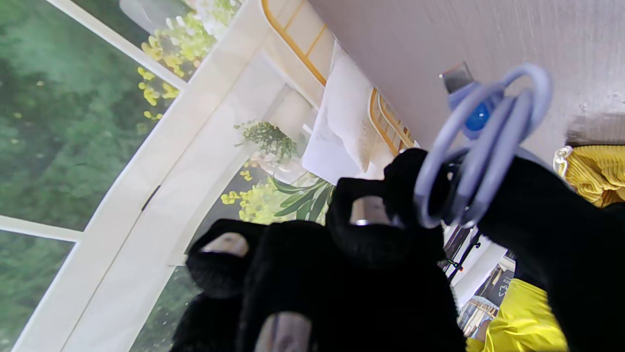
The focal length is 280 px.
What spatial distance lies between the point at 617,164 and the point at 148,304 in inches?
24.49

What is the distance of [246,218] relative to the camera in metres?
0.495

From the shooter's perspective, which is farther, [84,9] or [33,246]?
[33,246]

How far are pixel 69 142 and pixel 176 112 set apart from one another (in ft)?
0.369

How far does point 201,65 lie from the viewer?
13.80 inches

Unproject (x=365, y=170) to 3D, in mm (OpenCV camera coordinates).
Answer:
(129, -14, 663)

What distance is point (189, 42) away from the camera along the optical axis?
1.094 ft

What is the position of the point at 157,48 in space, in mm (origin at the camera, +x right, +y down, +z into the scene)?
(-177, -145, 314)

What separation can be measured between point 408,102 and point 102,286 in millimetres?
530

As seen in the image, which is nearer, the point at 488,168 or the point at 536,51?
the point at 488,168

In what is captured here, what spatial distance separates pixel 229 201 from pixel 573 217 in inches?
17.45

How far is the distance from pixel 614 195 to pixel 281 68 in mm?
454

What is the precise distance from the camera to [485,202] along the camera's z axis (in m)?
0.071

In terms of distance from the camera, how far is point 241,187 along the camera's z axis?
0.462 m

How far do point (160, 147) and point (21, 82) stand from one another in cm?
13.5

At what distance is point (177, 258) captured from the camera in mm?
433

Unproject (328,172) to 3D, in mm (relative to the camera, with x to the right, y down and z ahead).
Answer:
(35, -8, 581)

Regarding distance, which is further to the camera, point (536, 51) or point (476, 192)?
point (536, 51)

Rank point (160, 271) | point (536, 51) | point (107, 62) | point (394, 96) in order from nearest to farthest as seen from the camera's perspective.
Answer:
point (536, 51) → point (107, 62) → point (160, 271) → point (394, 96)

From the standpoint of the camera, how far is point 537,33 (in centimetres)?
22.5

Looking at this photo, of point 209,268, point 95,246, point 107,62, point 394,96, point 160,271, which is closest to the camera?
point 209,268

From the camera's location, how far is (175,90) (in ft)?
1.122

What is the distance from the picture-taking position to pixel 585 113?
269 millimetres
